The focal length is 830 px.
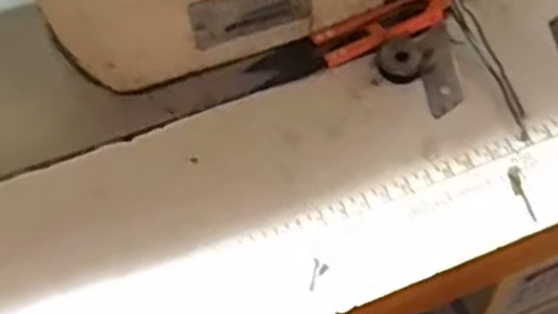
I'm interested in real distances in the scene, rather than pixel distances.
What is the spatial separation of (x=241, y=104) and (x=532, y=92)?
13.2 cm

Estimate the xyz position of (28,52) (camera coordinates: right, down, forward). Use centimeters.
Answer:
(-11.5, -4.9, 39.8)

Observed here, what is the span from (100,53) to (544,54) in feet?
0.66

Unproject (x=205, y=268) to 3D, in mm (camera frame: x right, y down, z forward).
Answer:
(-29, 45, 343)

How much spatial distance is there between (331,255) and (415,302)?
0.04 metres

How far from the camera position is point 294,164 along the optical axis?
1.185 ft

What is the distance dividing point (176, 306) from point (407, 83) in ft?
0.46

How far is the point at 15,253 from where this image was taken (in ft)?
1.16

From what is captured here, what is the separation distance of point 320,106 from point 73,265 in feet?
0.40

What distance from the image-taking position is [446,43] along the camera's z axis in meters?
0.39

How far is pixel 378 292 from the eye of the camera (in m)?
0.33

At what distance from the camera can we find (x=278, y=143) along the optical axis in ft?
1.20

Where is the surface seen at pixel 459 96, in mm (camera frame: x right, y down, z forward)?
(83, -27, 373)

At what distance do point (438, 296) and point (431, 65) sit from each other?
0.11 m

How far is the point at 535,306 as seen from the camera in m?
0.54

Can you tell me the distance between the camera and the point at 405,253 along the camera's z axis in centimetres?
33.5

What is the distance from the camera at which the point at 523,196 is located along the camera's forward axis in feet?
1.14

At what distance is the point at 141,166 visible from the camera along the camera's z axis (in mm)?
364
